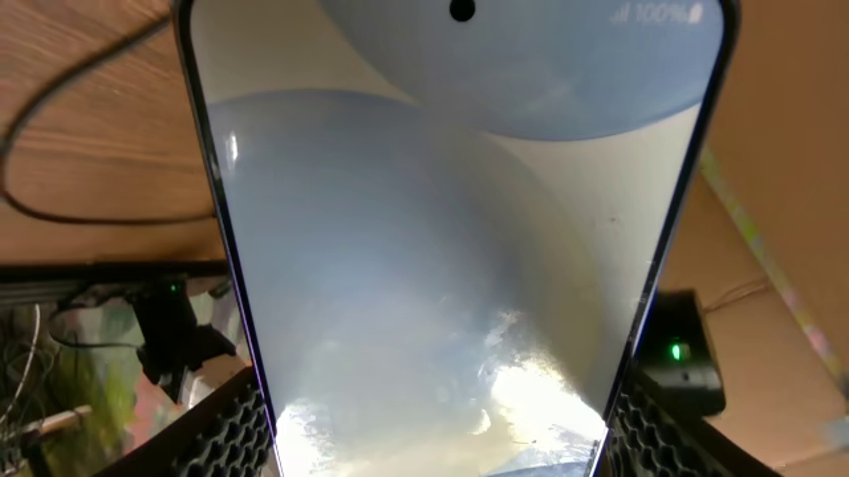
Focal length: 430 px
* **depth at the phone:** 0.064 metres
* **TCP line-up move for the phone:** right by 0.005 metres, up by 0.057 metres
